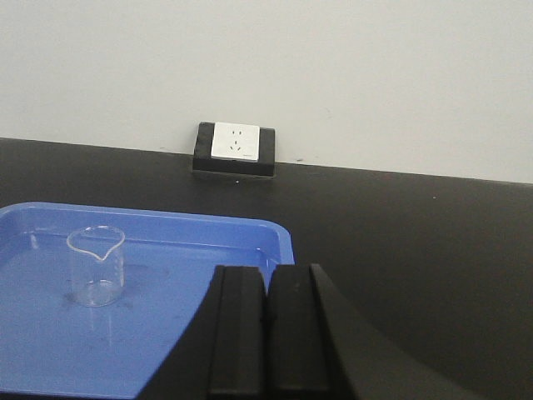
1. Would you mind estimating how wide the wall socket is?
Options: 26.0 cm | 15.0 cm | 45.1 cm | 8.6 cm
8.6 cm
2. Guess how far the blue tray is from the lens.
Options: 35.9 cm | 21.1 cm | 60.9 cm
35.9 cm
3. Distance, the black tabletop to the blue tray?
Options: 36.2 cm | 19.7 cm
36.2 cm
4. The black tabletop or the wall socket: which one is farther away from the camera?
Options: the black tabletop | the wall socket
the wall socket
